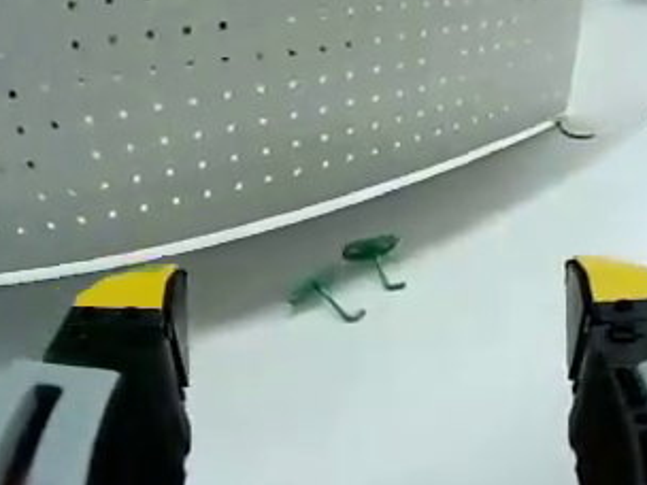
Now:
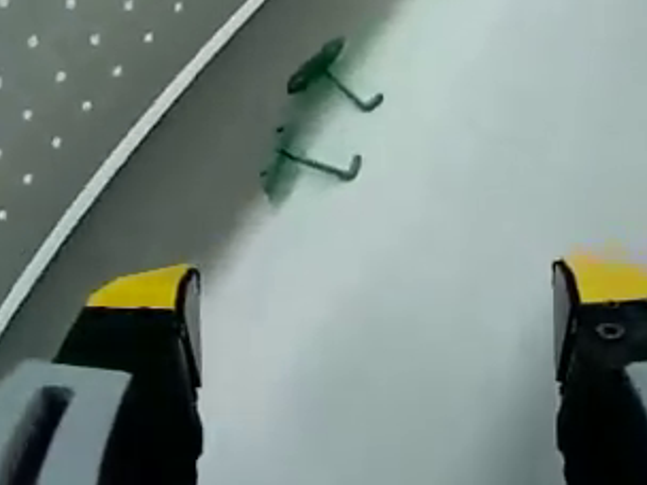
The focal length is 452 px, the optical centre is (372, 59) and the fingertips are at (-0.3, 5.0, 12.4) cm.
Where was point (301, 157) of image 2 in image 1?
[326, 294]
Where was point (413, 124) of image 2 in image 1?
[424, 307]
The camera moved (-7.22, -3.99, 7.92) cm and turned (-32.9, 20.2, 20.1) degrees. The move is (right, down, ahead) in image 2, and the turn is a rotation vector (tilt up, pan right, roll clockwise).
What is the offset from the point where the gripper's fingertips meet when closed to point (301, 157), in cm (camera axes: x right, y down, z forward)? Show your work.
In image 1: (326, 294)
Lens distortion: too large to triangulate
Depth by eye ~ 22.6 cm
Right of the camera ~ -3.7 cm
Down from the camera ~ 5.0 cm
From the fingertips = (right, down, depth) - fingertips = (-3.7, 5.0, 22.6) - (-0.3, 5.0, 12.4) = (-3.4, 0.0, 10.2) cm
Would the fingertips close on that exact spot? no
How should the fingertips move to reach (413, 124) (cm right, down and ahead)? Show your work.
In image 1: (424, 307)
Lens distortion: too large to triangulate
Depth by eye ~ 24.4 cm
Right of the camera = (x - centre x) * depth / focal length = (413 - 372) * 24.4 / 452 = 2.2 cm
Down from the camera = (y - centre y) * depth / focal length = (124 - 59) * 24.4 / 452 = 3.5 cm
From the fingertips = (right, down, depth) - fingertips = (2.2, 3.5, 24.4) - (-0.3, 5.0, 12.4) = (2.5, -1.5, 12.0) cm
Would the fingertips close on that exact spot? no
